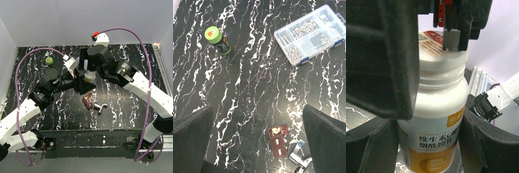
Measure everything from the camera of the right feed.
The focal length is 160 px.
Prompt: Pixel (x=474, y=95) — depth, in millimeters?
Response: 671mm.

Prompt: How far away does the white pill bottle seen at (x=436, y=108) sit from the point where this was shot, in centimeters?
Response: 8cm.

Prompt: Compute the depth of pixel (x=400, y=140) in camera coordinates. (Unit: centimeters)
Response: 12cm.

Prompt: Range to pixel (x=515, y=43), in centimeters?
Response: 64cm.

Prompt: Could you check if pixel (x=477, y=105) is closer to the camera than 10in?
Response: No.

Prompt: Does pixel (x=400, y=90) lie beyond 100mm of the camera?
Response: No.

